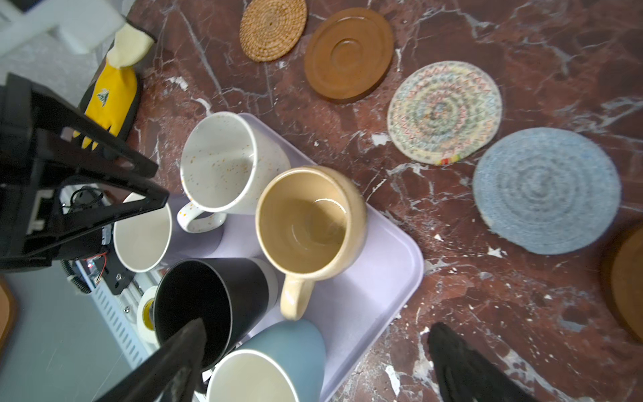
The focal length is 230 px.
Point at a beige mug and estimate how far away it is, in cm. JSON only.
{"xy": [311, 208], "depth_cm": 25.6}
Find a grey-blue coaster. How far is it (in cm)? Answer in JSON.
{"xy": [546, 178], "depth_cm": 20.7}
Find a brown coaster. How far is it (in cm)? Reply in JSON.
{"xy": [273, 21], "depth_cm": 32.2}
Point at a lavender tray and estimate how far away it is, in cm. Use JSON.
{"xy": [358, 300], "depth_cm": 25.1}
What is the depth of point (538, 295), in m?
0.206
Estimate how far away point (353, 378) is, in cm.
24.8
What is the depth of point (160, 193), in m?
0.175
